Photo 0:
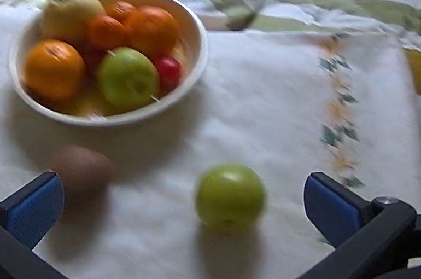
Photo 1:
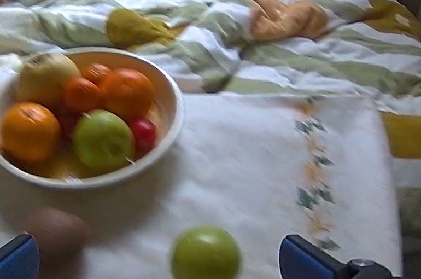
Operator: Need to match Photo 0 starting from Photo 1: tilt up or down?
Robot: Down
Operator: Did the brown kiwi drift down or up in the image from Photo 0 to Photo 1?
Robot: Down
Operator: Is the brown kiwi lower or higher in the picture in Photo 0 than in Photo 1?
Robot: Higher
